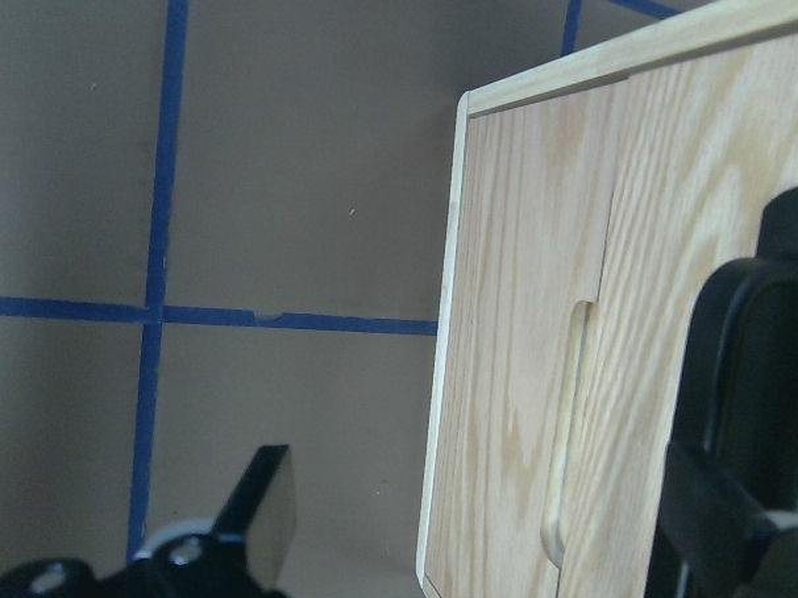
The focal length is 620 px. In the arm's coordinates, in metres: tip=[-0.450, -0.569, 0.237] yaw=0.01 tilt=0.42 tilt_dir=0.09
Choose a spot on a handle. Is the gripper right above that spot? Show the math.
Handle: at (790, 302)
Spot straight below the gripper: (302, 318)
Error right in the picture ≈ 0.077 m
Error up in the picture ≈ 0.040 m
Picture right, in the arm's axes = (cos(yaw), sin(yaw)) = (cos(0.01), sin(0.01)) = (1.000, 0.010)
Picture up, in the arm's axes = (-sin(yaw), cos(yaw)) = (-0.010, 1.000)
Move = error right × picture right + error up × picture up = 0.077 × (1.000, 0.010) + 0.040 × (-0.010, 1.000) = (0.077, 0.041) m
Goal = tip + move = (-0.450, -0.569) + (0.077, 0.041) = (-0.373, -0.528) m
Length of the move = √(0.077² + 0.041²) = 0.087 m
Lined up (within 0.02 m)? 0.087 ≥ 0.02, so no
